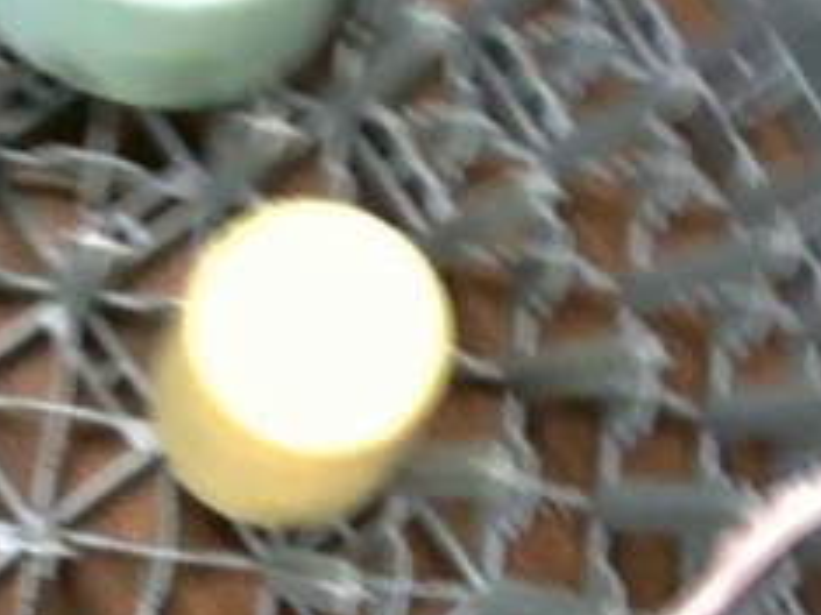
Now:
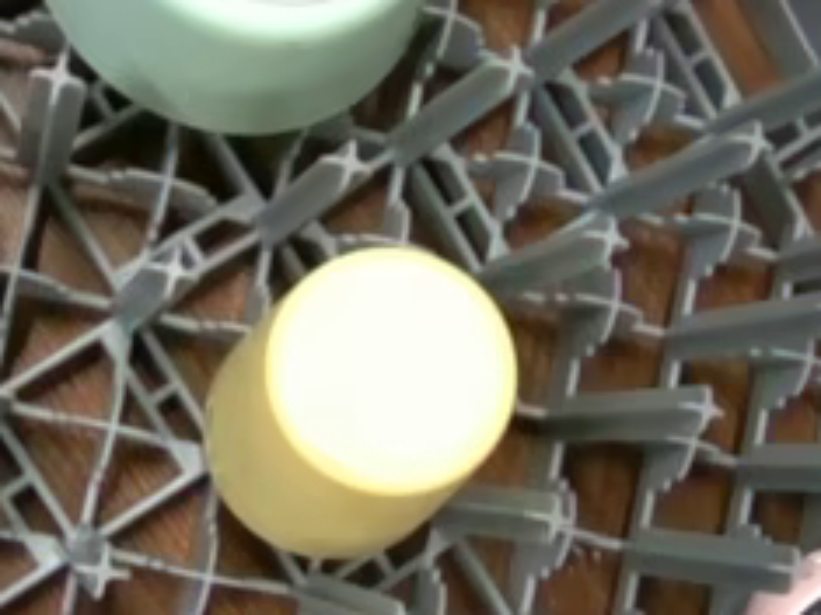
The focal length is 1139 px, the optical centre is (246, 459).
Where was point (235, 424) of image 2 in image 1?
[176, 395]
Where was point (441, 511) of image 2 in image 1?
[400, 475]
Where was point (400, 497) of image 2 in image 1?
[340, 458]
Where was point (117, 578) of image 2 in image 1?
[67, 558]
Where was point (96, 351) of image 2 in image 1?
[41, 334]
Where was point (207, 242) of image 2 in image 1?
[147, 219]
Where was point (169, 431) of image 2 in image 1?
[120, 410]
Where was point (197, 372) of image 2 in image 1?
[142, 348]
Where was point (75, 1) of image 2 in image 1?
out of view
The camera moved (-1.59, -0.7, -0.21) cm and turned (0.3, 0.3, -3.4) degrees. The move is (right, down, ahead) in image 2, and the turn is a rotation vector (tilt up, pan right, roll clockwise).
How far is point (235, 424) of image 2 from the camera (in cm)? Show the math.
In image 1: (176, 395)
Lens distortion: small
Without the rotation = (176, 395) rotated by (-0.3, -0.3, 3.4) degrees = (174, 397)
Disparity in x = 174 - 235 = -61 px
Pixels from centre = 174 - 246 = -72 px
Depth = (focal length × move right - pixels from centre × move ahead) / disparity = (1139 × (-1.59) - (-72) × (-0.21)) / (-61) = (-1811.01 - 15.12) / (-61) = -1826.13 / (-61) = 29.9 cm
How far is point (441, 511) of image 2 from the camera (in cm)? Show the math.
In image 1: (400, 475)
Lens distortion: small
Without the rotation = (400, 475) rotated by (-0.3, -0.3, 3.4) degrees = (393, 490)
Disparity in x = 393 - 441 = -48 px
Pixels from centre = 393 - 246 = 147 px
Depth = (focal length × move right - pixels from centre × move ahead) / disparity = (1139 × (-1.59) - 147 × (-0.21)) / (-48) = (-1811.01 - (-30.87)) / (-48) = -1780.14 / (-48) = 37.1 cm
